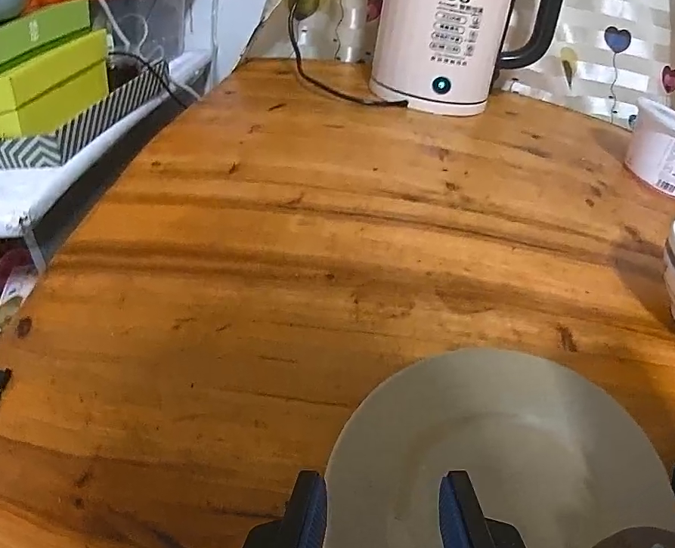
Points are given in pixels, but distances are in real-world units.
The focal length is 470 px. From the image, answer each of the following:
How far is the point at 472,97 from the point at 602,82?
0.32 meters

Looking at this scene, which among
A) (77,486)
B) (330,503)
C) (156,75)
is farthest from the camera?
(156,75)

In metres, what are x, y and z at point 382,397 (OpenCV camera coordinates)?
(0.018, 0.049, 0.177)

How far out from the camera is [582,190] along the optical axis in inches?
16.16

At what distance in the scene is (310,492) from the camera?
10.3 centimetres

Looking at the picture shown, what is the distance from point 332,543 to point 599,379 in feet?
0.61

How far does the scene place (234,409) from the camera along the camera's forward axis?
207 mm

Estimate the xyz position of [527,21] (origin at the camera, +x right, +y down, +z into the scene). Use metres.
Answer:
(0.245, -0.364, 0.538)

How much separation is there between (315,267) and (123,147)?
34.7 centimetres

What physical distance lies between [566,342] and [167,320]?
0.762 ft

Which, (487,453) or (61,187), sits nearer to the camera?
(487,453)

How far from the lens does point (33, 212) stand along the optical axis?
34.4 centimetres

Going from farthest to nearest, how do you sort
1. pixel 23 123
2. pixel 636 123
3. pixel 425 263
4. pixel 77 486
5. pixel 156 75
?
pixel 156 75 > pixel 636 123 > pixel 23 123 > pixel 425 263 > pixel 77 486

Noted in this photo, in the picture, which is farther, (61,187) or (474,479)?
(61,187)

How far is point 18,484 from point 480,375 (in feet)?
0.74

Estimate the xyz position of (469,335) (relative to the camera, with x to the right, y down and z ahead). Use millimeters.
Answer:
(74, 33, 250)

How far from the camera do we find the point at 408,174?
15.08 inches

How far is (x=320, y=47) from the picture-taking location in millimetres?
665

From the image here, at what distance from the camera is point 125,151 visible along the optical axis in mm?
497

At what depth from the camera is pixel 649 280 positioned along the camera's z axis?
0.31 m

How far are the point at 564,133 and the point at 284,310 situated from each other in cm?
47.0

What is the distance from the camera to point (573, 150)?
491mm
